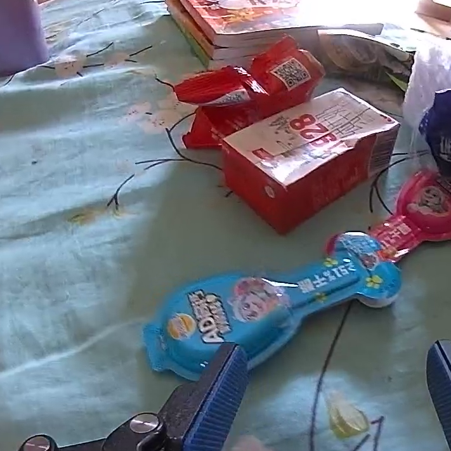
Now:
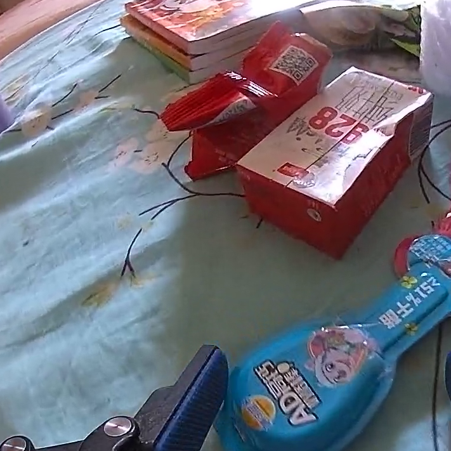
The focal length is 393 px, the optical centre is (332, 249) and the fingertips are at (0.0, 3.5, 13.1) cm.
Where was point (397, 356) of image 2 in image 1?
[303, 315]
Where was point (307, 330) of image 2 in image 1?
[238, 276]
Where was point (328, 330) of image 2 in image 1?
[254, 279]
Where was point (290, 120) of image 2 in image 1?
[275, 117]
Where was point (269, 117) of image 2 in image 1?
[259, 110]
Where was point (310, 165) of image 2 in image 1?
[278, 154]
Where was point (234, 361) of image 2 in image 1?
[175, 288]
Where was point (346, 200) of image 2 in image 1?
[298, 187]
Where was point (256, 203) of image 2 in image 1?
[230, 175]
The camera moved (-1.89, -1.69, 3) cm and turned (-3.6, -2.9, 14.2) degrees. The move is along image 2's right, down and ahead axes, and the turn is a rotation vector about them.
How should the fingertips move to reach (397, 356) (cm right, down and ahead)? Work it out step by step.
In image 1: (303, 315)
Lens distortion: small
Corrected for the turn = (303, 315) rotated by (3.6, 2.9, -14.2) degrees = (337, 293)
Disparity in y = 293 - 356 = -63 px
Pixels from centre = 293 - 249 = 44 px
Depth = (focal length * move down - pixels from centre * move ahead) / disparity = (393 * (-1.69) - 44 * 3) / (-63) = (-664.17 - 132) / (-63) = -796.17 / (-63) = 12.6 cm
Right of the camera: about 2.2 cm
Down from the camera: about 3.6 cm
Offset = (right, down, depth) - fingertips = (2.2, 3.6, 12.6) - (0.0, 3.5, 13.1) = (2.2, 0.1, -0.5) cm
Would the fingertips close on that exact spot? maybe
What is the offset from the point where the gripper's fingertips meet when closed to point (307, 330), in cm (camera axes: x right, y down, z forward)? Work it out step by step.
In image 1: (238, 276)
Lens distortion: small
Corrected for the turn = (238, 276) rotated by (3.6, 2.9, -14.2) degrees = (265, 271)
Disparity in y = 271 - 330 = -59 px
Pixels from centre = 271 - 249 = 22 px
Depth = (focal length * move down - pixels from centre * move ahead) / disparity = (393 * (-1.69) - 22 * 3) / (-59) = (-664.17 - 66) / (-59) = -730.17 / (-59) = 12.4 cm
Right of the camera = (x - centre x) * depth / focal length = (307 - 332) * 12.4 / 393 = -0.8 cm
Down from the camera = (y - centre y) * depth / focal length = (330 - 249) * 12.4 / 393 = 2.6 cm
Offset = (right, down, depth) - fingertips = (-0.8, 2.6, 12.4) - (0.0, 3.5, 13.1) = (-0.8, -0.9, -0.7) cm
Would the fingertips close on that exact spot? maybe
